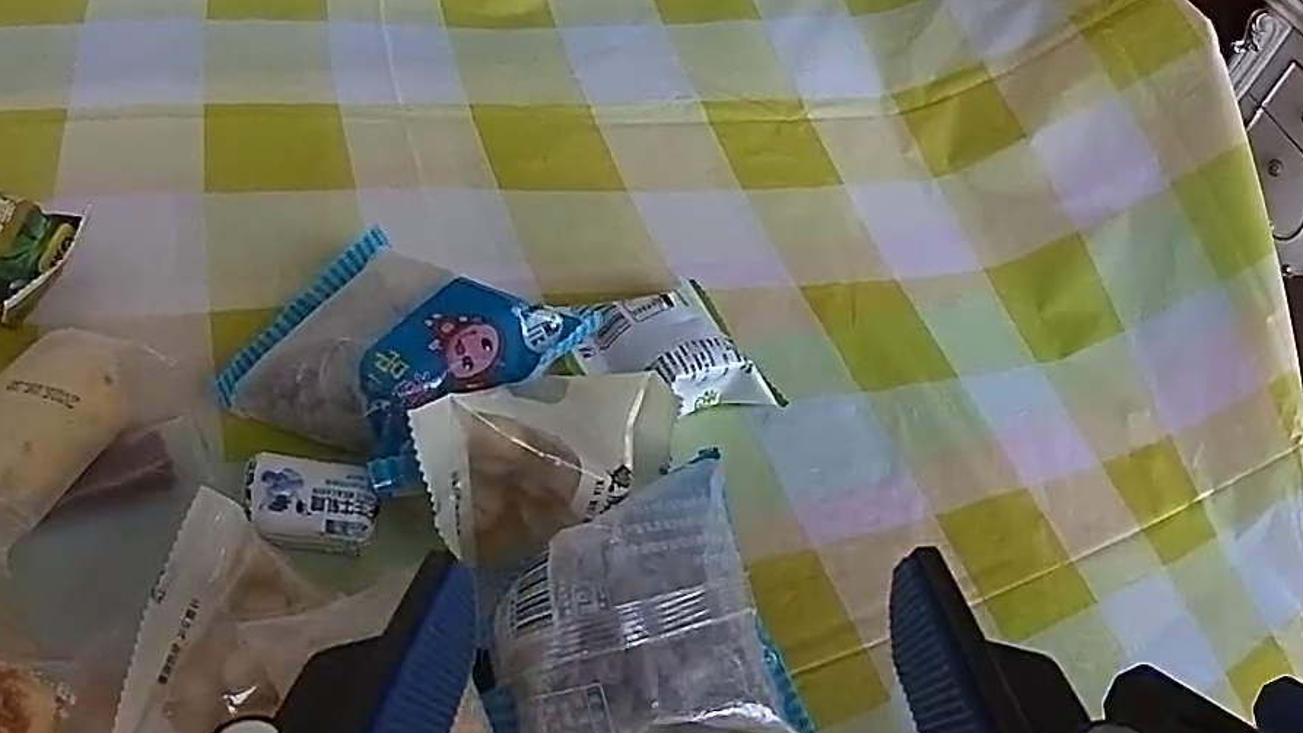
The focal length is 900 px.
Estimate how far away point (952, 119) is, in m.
0.45
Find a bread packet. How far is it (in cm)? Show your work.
Location: (531, 460)
Opposite edges: (428, 489), (670, 441)
Apparent size = sqrt((670 - 428)^2 + (489 - 441)^2) = 247 px
Actual size: about 6.0 cm
Depth = focal length * actual size / apparent size = 900 * 6.0 / 247 = 21.9 cm
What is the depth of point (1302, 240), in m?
1.22
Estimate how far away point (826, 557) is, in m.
0.28
